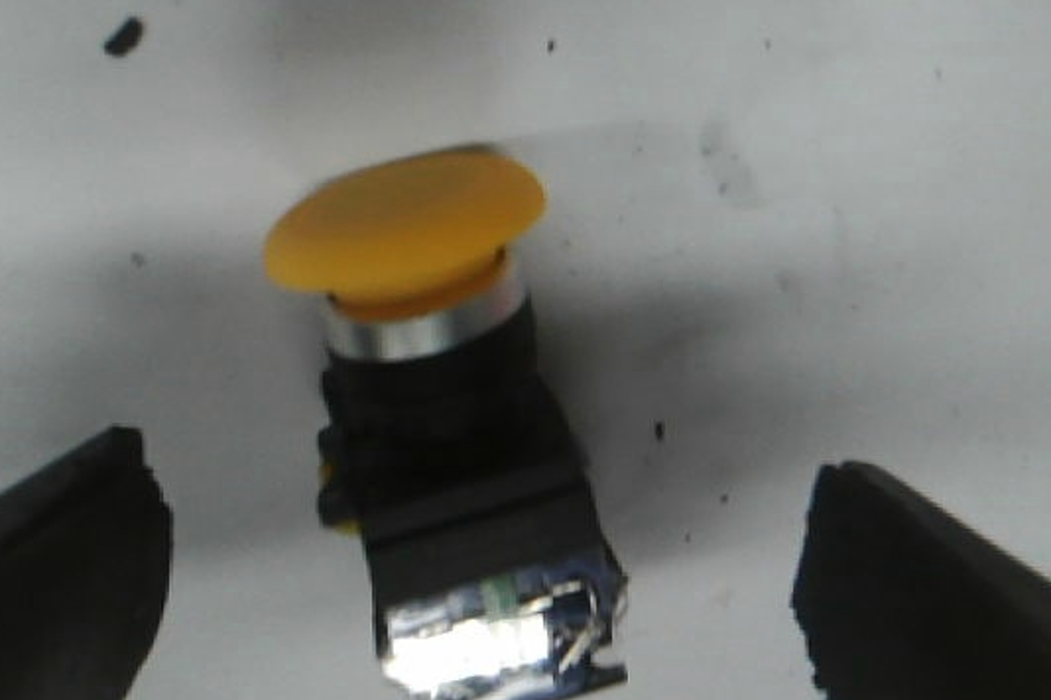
### Guess how far the yellow cap located at 398,233 is from the lens. Measure in mm. Tell me briefly.
The camera is separated from the yellow cap located at 398,233 by 117 mm.

